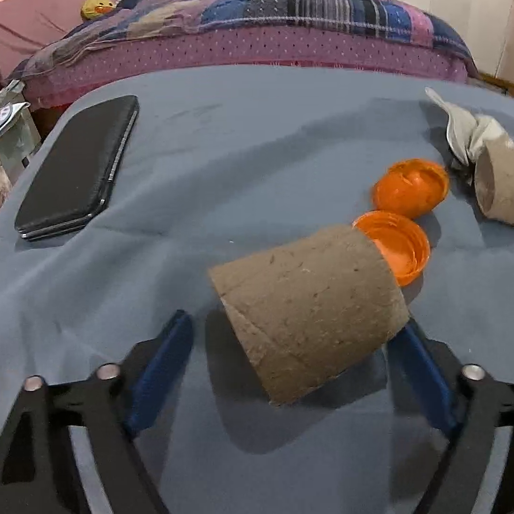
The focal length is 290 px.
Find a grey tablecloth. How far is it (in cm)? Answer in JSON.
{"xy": [243, 136], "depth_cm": 18.7}
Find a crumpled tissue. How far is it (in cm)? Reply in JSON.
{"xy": [465, 131], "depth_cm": 17.2}
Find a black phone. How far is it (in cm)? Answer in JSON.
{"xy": [80, 173], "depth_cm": 15.8}
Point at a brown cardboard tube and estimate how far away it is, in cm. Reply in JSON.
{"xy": [309, 310], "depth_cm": 8.3}
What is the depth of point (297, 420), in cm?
9.2
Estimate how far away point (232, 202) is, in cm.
15.8
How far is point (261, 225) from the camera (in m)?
0.149
